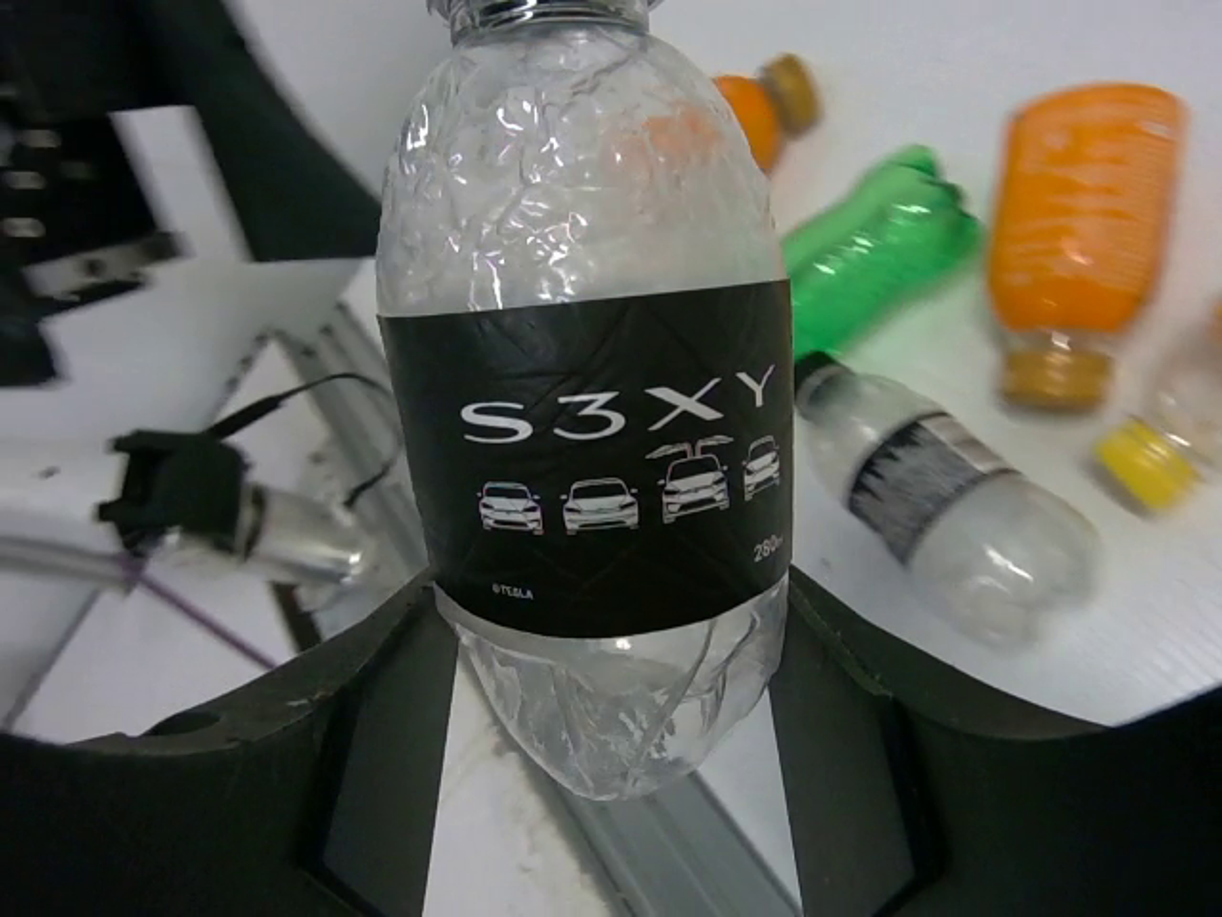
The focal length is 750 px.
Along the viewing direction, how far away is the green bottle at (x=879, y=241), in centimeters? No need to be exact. 35 centimeters
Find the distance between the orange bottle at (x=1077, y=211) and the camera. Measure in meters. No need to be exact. 0.28 meters
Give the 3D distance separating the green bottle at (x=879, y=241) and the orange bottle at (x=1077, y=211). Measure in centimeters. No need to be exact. 9 centimeters
